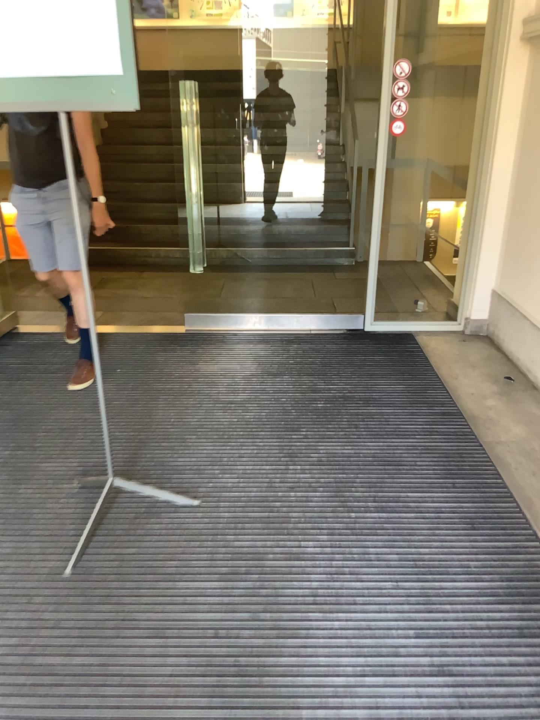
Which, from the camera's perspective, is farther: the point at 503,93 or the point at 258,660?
the point at 503,93

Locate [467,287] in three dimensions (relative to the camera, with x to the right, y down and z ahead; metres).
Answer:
(1.29, -0.43, 3.93)

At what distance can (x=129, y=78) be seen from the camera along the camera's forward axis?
1626 mm

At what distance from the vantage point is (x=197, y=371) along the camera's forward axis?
137 inches

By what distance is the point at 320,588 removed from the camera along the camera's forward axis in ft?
6.29

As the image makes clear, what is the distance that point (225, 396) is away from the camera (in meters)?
3.18

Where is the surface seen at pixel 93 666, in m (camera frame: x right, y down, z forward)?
(-0.48, 0.87, 1.65)

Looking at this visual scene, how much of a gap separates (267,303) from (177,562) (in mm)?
2692

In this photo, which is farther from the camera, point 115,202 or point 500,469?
point 115,202

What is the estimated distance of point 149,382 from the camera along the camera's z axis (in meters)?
3.34

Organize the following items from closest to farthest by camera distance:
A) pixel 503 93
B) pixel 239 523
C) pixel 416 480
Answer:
pixel 239 523
pixel 416 480
pixel 503 93

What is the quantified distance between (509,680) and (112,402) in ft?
7.12

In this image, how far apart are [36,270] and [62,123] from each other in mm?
821

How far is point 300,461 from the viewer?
102 inches

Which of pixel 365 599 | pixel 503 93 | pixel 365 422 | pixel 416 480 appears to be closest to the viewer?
pixel 365 599

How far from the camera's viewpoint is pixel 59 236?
3225mm

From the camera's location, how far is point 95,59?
163 centimetres

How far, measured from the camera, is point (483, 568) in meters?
1.98

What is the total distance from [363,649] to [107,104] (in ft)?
5.54

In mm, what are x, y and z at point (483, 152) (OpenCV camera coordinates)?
(1313, -1224, 3670)

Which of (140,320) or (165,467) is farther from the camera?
(140,320)

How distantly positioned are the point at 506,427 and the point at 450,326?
1.38 m

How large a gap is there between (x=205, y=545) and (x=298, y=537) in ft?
1.08
